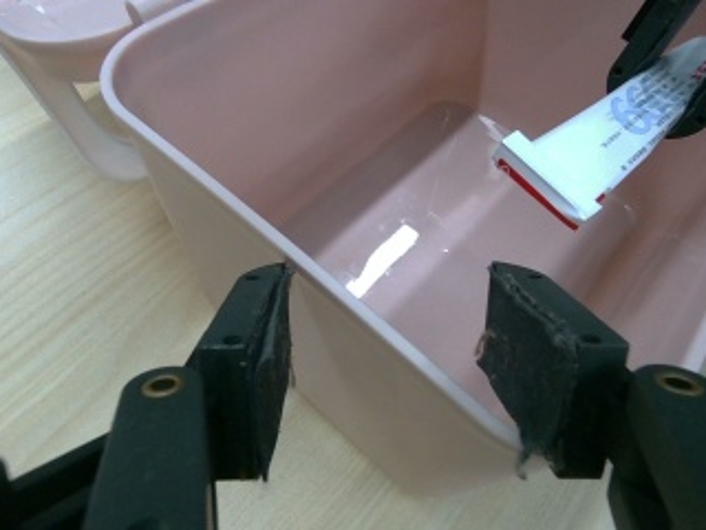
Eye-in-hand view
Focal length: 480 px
Q1. Using depth, how far is pixel (572, 188) from the white tube located at (598, 138)?
A1. ~22 mm.

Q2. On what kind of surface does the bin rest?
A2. A light wood-grain surface

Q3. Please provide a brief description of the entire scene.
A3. A pair of black gripper jaws is in the foreground, positioned around the near wall of an open pink plastic bin. At the upper right, another black gripper holds a white, tube-like package with red and blue printing above the bin. Part of another pink plastic item is visible at the upper left.

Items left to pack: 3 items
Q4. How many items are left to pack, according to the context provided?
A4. 3 items

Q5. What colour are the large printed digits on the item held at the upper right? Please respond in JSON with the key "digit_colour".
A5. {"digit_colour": "blue"}

